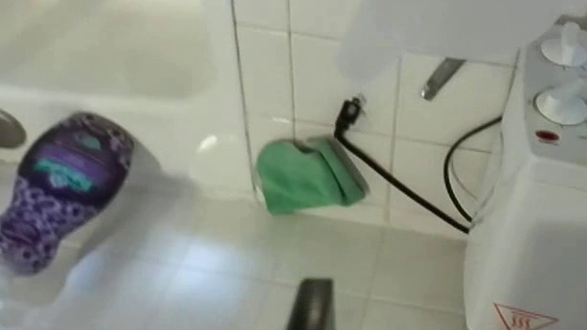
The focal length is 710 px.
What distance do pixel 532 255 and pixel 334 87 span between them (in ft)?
0.98

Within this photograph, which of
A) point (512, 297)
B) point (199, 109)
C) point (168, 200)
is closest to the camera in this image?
point (512, 297)

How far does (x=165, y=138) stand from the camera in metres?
0.88

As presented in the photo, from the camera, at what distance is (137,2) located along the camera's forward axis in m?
1.00

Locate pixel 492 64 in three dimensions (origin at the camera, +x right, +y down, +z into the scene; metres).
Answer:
(0.190, -0.096, 0.667)

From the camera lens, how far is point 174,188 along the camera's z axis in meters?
0.93

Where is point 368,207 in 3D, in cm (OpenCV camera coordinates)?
(9.1, 5.2, 85.4)

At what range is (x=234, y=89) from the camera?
791 mm

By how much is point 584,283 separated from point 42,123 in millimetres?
673

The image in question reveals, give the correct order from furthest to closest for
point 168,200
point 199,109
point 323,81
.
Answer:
point 168,200 > point 199,109 > point 323,81

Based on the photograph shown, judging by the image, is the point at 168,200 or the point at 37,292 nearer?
the point at 37,292

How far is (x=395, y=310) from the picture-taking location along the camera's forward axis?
2.572 ft

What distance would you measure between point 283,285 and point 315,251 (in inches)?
2.44

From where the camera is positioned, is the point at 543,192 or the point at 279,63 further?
the point at 279,63

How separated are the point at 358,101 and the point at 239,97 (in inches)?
5.37

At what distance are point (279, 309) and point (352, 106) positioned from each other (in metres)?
0.24

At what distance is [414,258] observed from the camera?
32.92 inches

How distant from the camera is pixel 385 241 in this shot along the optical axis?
2.820 ft

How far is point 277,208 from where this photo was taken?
0.89 metres

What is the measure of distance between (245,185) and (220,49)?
195 mm

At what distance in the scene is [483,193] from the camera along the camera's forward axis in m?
0.69

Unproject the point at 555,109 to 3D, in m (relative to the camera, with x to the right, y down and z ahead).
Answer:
(0.189, -0.041, 0.495)

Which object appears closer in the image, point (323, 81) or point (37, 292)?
point (323, 81)
